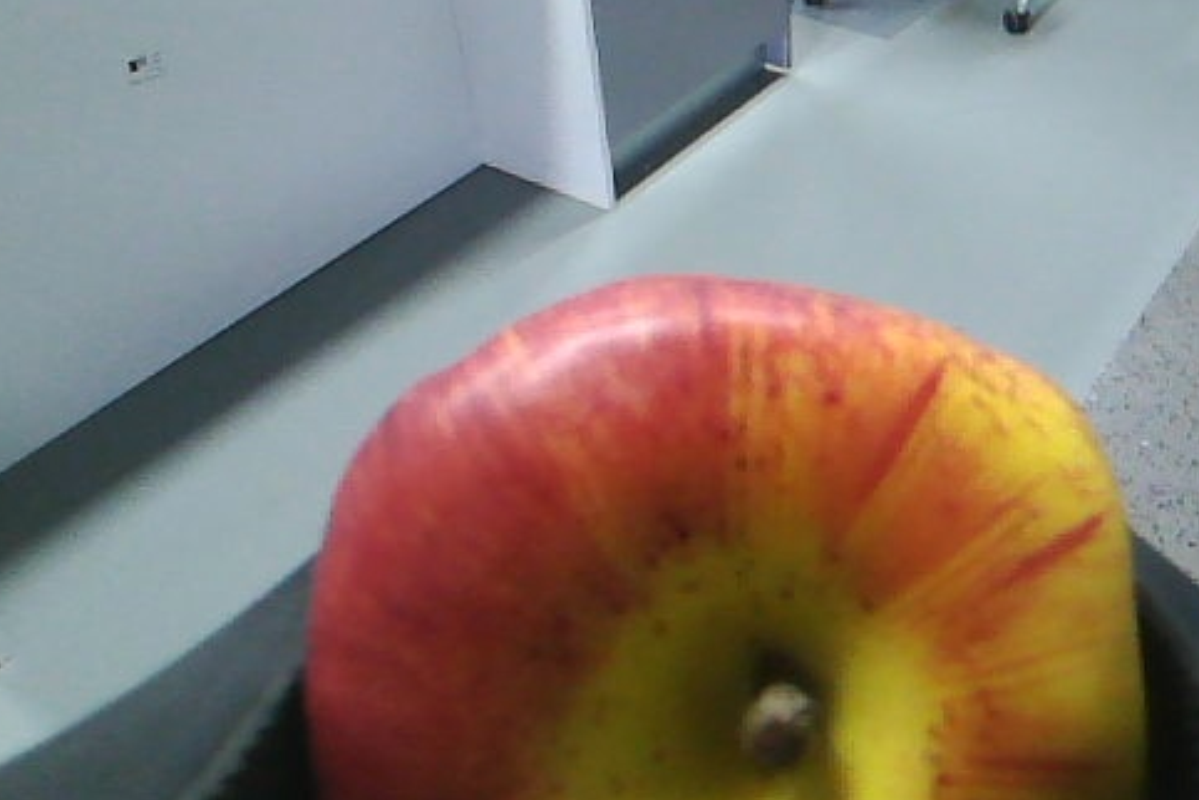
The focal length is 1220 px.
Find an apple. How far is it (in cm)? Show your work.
Position in the image: (723, 617)
Edges: (314, 602), (1133, 602)
Size in pixels = 1133 - 314 = 819 px
True size ≈ 5.9 cm
Distance from the camera = focal length × true size / size in pixels = 1220 × 5.9 / 819 = 8.8 cm
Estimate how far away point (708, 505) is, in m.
0.088
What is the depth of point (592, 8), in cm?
202.7
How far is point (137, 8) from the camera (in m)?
1.713
